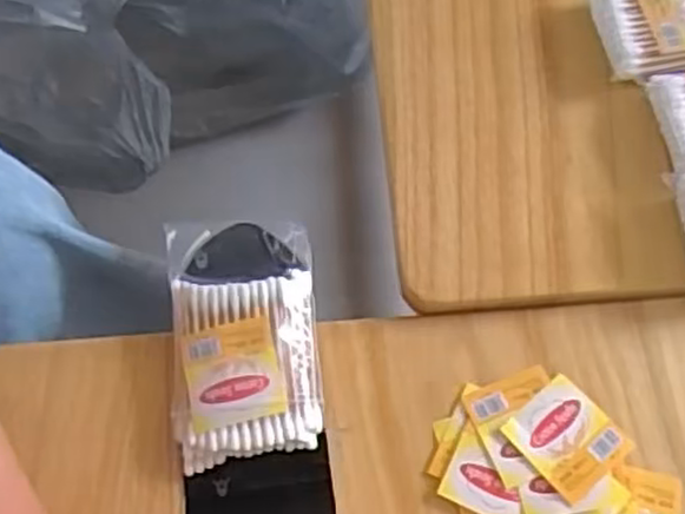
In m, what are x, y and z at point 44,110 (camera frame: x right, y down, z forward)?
(-0.302, -0.149, 0.848)

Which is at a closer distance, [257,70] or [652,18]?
[652,18]

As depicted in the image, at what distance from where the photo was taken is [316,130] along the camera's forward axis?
3.187 feet

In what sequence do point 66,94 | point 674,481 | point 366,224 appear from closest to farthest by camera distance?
point 674,481, point 66,94, point 366,224

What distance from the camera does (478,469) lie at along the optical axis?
0.34 metres

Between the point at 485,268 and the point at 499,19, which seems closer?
the point at 485,268

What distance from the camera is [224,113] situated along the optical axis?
38.48 inches

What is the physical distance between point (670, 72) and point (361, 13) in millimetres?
553

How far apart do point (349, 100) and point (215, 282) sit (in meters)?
0.63

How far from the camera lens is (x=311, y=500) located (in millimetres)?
341

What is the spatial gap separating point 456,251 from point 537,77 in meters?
0.11

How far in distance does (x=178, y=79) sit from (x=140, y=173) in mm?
179

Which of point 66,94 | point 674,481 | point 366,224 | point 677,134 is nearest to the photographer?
point 674,481

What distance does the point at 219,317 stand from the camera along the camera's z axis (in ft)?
1.18

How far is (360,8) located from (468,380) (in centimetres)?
63.2

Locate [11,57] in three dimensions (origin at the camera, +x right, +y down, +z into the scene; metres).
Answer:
(-0.338, -0.204, 0.855)

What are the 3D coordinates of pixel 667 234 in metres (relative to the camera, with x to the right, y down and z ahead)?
(0.150, -0.011, 0.375)

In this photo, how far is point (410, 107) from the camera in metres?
0.41

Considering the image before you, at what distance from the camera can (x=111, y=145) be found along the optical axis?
2.814ft

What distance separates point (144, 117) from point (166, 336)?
1.809ft

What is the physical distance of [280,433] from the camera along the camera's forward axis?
0.34 metres

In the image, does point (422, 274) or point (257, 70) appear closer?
point (422, 274)

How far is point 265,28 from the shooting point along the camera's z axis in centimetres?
97.6
